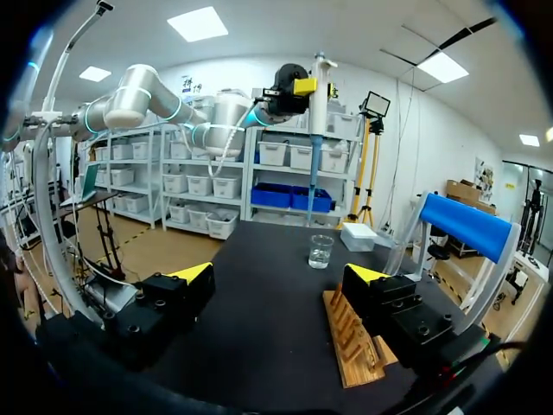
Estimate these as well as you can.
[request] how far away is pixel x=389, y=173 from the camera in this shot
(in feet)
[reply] Approx. 7.6 ft.
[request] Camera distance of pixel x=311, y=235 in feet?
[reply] Approx. 2.4 ft.
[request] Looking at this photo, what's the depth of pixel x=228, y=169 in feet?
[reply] Approx. 7.6 ft.
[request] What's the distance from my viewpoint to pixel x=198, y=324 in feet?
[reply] Approx. 0.8 ft.
